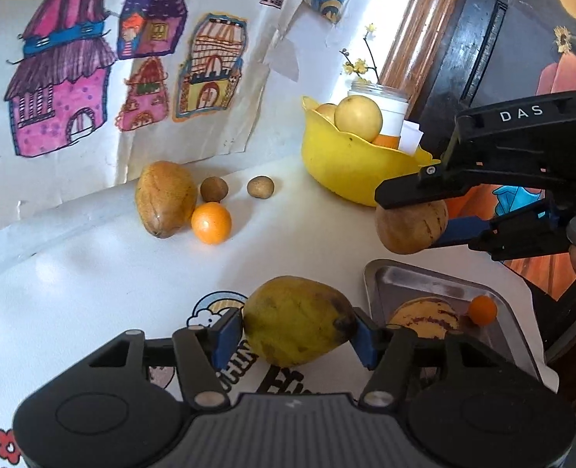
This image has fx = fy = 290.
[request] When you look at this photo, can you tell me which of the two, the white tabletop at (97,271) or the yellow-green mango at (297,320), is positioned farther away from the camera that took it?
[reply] the white tabletop
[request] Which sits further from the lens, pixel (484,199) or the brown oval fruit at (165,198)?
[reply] pixel (484,199)
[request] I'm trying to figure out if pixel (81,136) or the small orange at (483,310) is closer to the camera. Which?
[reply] pixel (81,136)
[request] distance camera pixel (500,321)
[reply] approximately 10.0 in
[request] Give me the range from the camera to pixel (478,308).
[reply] approximately 9.3 in
